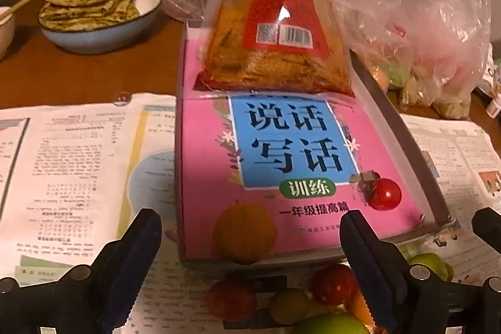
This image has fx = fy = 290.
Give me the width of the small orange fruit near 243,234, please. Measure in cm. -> About 4.0 centimetres.
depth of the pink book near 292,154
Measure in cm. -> About 26.2 centimetres.
